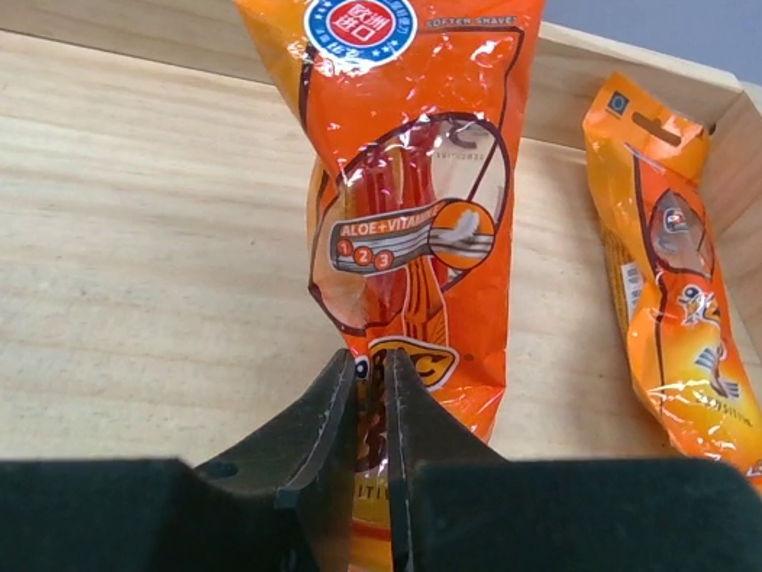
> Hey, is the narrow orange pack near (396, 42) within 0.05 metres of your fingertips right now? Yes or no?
No
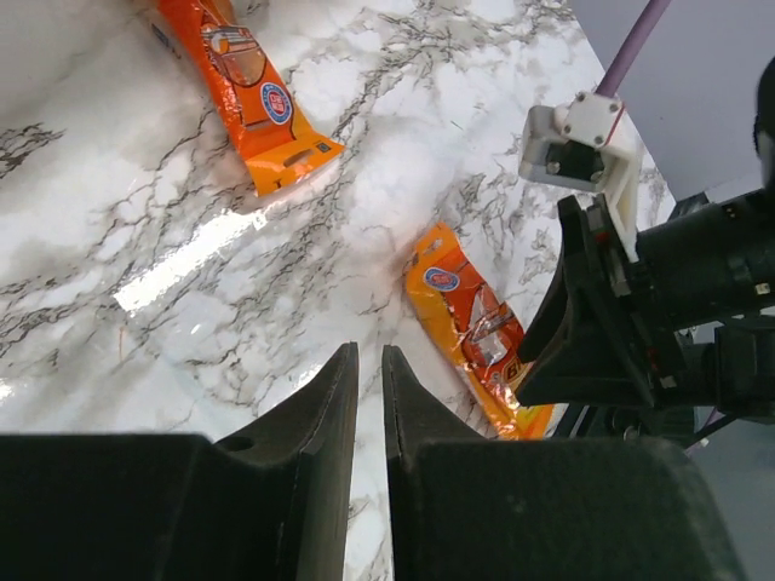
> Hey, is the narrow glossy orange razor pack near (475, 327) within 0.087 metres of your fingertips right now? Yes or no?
No
